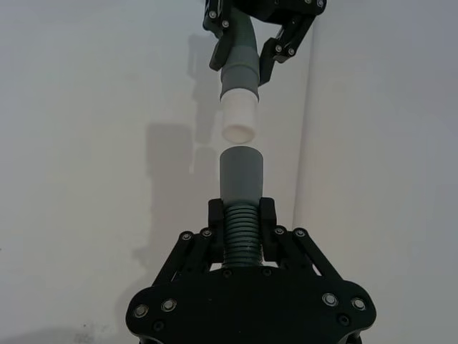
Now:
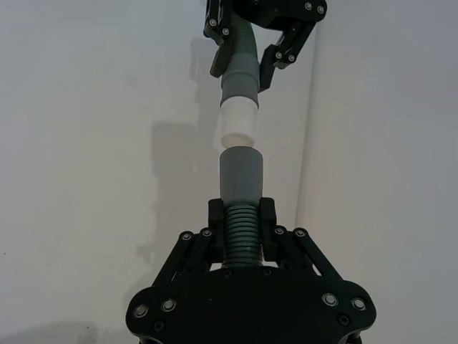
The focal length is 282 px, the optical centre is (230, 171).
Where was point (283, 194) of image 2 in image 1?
[281, 196]
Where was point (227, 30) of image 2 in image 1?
[226, 22]
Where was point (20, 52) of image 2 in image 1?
[14, 47]
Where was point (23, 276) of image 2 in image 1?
[16, 276]
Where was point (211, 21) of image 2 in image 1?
[211, 13]
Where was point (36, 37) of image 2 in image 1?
[31, 32]
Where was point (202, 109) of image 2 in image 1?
[199, 107]
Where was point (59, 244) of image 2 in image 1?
[54, 243]
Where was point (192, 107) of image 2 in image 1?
[189, 104]
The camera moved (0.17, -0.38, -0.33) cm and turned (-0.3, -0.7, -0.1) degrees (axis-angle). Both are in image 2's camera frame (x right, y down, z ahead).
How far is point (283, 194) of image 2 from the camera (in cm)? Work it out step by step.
Same point in image 1: (281, 196)
Lens distortion: small
With the camera's turn undone = (281, 196) rotated by (0.3, 0.7, 0.1) degrees = (284, 195)
Parallax in x = 284 − 283 = 1 px, too small to triangulate
Depth by eye ≈ 40.5 cm
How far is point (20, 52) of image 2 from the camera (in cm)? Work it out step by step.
Same point in image 1: (14, 47)
Lens distortion: small
With the camera's turn undone = (14, 47) rotated by (0.3, 0.7, 0.1) degrees = (19, 46)
Parallax in y = 46 − 52 = -6 px, too small to triangulate
Depth by eye ≈ 25.3 cm
